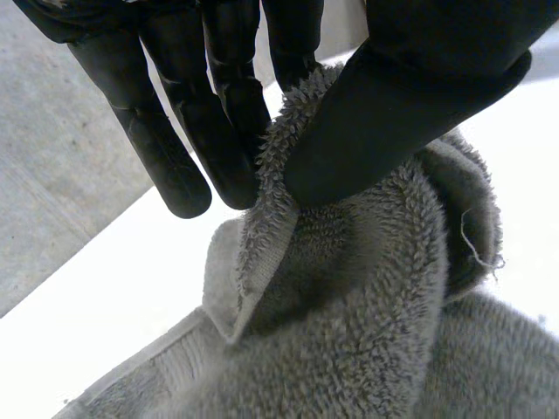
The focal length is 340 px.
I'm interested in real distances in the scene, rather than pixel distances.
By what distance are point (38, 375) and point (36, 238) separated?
282 millimetres

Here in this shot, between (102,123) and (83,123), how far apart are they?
0.03 meters

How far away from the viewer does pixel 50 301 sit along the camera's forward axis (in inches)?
20.52

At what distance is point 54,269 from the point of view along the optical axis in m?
0.60

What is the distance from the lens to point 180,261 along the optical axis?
1.527ft

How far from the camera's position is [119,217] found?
66.6 cm

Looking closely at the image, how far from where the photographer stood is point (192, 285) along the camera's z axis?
1.378ft

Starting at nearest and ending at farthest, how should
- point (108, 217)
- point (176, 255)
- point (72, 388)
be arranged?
point (72, 388)
point (176, 255)
point (108, 217)

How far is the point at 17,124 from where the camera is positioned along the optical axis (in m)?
0.56

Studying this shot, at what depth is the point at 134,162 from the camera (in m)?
0.70

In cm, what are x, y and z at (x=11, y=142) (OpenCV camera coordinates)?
(-44.1, -11.5, 55.8)

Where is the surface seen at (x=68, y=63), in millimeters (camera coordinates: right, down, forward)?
(-381, -269, 611)

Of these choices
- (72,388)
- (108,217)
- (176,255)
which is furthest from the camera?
(108,217)

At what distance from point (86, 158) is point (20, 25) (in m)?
0.23

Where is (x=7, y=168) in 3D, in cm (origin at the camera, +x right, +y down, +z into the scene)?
(-44.5, -7.3, 55.4)

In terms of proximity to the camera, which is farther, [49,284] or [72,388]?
[49,284]

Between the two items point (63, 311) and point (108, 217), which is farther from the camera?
point (108, 217)

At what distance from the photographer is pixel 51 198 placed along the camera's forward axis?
599mm

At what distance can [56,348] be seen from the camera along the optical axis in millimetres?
417

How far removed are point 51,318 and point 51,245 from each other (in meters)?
0.17

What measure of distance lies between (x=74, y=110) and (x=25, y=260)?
277mm

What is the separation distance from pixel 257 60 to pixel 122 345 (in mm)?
779
